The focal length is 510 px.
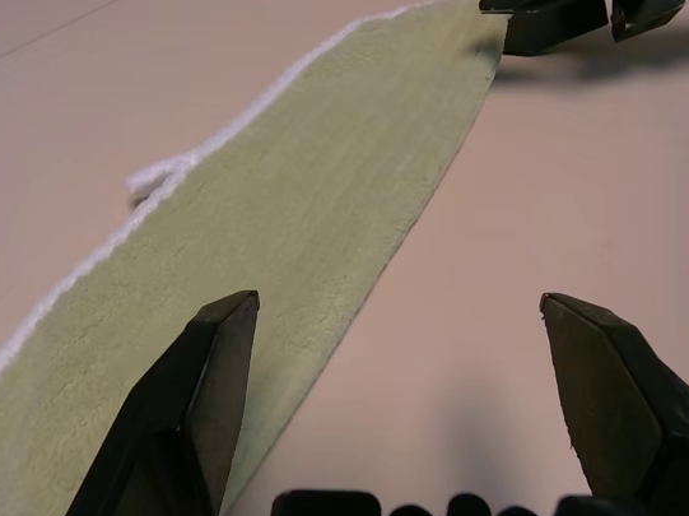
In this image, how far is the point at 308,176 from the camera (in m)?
0.250

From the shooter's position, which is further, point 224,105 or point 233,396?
point 224,105

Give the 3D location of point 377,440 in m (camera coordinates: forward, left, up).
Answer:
(0.172, -0.011, -0.063)

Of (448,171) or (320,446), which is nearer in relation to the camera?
(320,446)

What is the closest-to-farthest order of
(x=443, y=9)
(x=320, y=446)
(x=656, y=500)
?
1. (x=656, y=500)
2. (x=320, y=446)
3. (x=443, y=9)

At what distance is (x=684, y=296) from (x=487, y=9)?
0.682 feet

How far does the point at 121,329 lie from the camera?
19.4 cm

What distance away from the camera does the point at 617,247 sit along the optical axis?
0.220 m

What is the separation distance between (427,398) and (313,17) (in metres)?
0.322

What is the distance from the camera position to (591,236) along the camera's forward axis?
0.226 meters

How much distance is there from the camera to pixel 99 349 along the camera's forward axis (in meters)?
0.188

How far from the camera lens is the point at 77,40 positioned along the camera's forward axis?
39.3cm

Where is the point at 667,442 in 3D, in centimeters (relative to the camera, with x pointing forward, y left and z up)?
(7.2, -4.7, -2.7)

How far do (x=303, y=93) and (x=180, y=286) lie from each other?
0.157 metres

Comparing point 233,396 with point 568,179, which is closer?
point 233,396

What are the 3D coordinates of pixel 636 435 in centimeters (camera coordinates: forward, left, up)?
(7.9, -4.7, -2.9)

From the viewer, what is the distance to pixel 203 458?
0.083 metres

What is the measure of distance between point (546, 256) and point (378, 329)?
8.3cm

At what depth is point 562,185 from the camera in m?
0.249

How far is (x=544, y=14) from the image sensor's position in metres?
0.315

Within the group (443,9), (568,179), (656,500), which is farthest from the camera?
(443,9)

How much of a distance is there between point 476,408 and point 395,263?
2.87 inches

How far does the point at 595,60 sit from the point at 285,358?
28.5 centimetres
